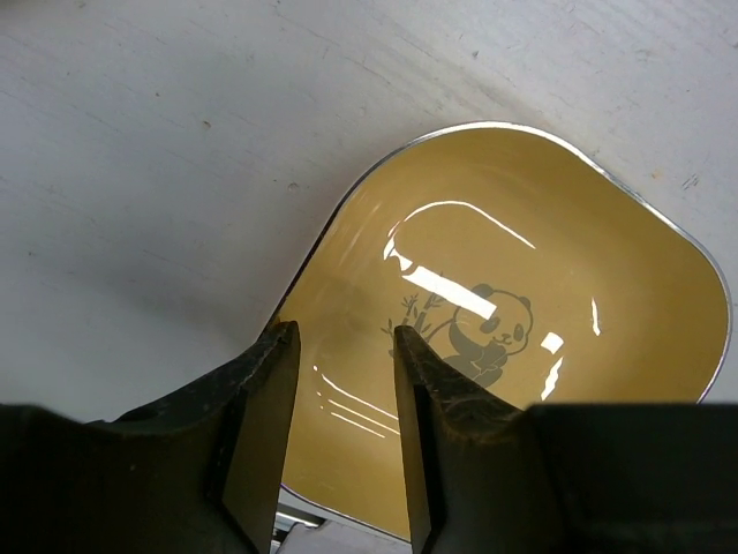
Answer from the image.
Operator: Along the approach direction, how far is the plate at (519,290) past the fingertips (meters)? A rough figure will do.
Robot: Estimated 0.02 meters.
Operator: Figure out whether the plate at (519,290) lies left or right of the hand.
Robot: That's right.
